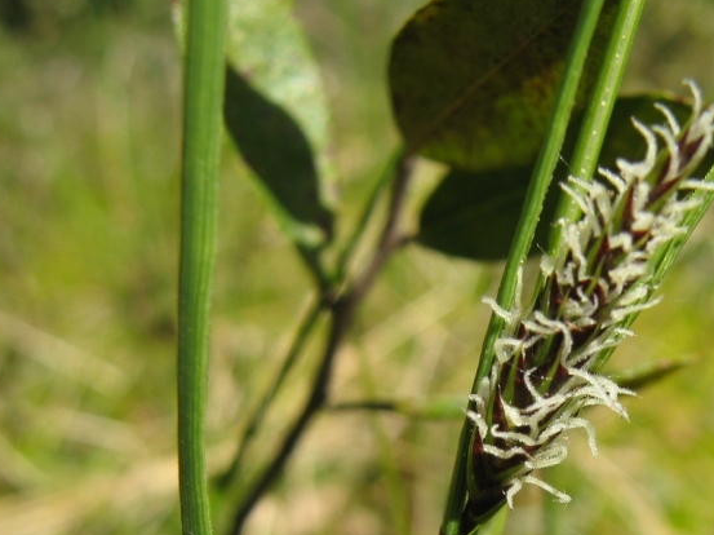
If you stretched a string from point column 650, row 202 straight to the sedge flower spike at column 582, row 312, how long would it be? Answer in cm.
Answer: 0.6
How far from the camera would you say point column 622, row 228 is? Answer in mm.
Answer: 48
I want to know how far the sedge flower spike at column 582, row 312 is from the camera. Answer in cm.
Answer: 4.8
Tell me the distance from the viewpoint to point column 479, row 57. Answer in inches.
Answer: 2.6
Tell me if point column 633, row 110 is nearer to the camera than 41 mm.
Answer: Nope
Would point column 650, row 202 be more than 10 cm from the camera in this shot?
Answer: Nope
